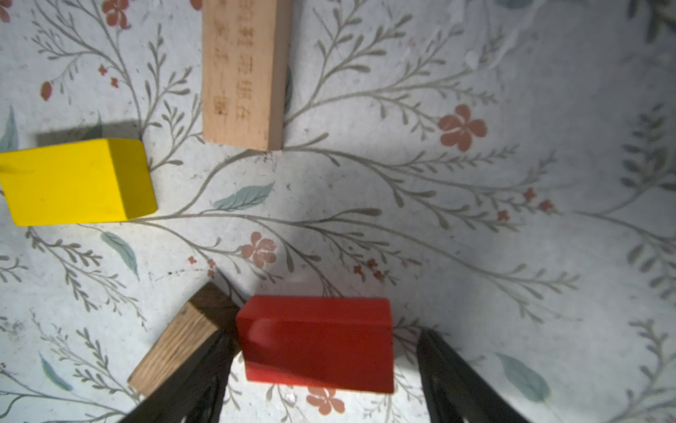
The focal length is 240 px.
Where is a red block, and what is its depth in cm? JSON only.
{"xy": [311, 341], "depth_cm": 8.8}
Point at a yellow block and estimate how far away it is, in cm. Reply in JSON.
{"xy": [85, 181], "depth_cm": 9.2}
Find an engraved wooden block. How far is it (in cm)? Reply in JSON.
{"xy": [245, 27], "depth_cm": 7.2}
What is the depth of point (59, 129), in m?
0.107
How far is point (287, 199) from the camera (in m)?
0.096
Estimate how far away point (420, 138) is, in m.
0.083
